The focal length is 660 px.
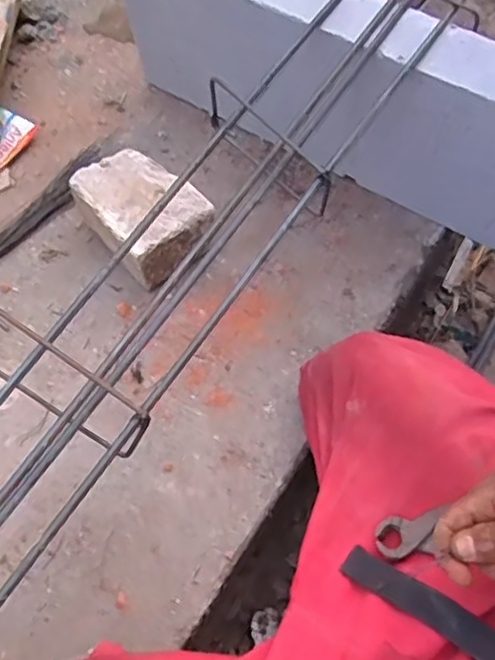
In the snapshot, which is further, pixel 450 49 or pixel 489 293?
pixel 489 293

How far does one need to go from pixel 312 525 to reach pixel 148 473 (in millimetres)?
203

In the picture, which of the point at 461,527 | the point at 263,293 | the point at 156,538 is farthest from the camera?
the point at 263,293

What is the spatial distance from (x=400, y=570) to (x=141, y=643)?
9.95 inches

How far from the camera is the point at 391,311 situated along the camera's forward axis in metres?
0.729

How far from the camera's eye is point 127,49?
0.930 meters

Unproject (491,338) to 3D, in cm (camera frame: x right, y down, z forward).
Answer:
(33.1, 1.2, 87.4)

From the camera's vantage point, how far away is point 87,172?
29.05 inches

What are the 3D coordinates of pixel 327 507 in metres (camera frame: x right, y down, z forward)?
(0.066, 0.144, 0.527)

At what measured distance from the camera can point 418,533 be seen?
49.9 cm

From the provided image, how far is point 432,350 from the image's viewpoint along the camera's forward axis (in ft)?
1.940

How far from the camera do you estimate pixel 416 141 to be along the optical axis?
0.675 meters

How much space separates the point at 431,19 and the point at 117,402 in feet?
1.632

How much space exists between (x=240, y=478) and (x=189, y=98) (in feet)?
1.642

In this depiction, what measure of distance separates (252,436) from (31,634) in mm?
271

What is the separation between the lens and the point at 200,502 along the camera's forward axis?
0.640 meters

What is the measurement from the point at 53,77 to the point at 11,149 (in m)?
0.140

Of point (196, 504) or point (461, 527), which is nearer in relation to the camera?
point (461, 527)

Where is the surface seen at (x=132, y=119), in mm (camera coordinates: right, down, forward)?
(-150, -278, 882)

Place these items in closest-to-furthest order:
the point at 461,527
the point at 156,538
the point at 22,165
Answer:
the point at 461,527
the point at 156,538
the point at 22,165

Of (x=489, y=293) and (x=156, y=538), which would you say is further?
(x=489, y=293)

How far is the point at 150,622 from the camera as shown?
594 mm

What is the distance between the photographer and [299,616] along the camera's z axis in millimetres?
484
